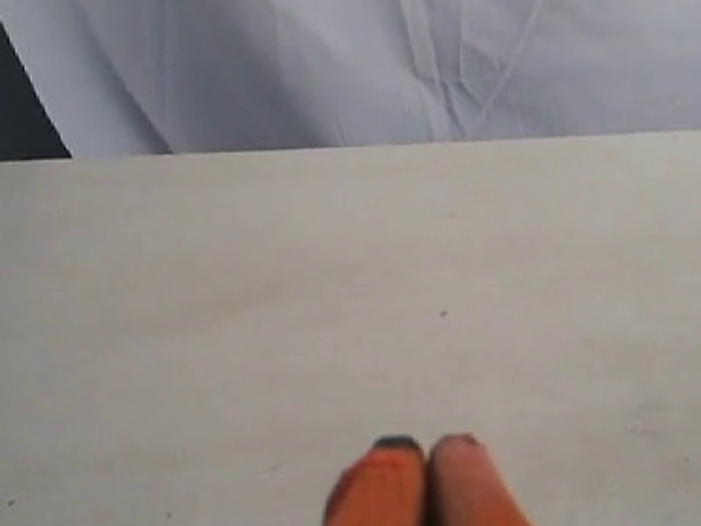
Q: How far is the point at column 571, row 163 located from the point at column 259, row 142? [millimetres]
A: 319 millimetres
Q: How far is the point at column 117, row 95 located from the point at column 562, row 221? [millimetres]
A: 466 millimetres
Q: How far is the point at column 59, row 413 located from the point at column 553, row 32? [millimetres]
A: 541 millimetres
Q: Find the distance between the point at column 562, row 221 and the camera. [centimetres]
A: 57.1 centimetres
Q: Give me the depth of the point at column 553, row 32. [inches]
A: 31.2 inches
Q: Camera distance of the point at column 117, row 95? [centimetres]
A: 86.1 centimetres
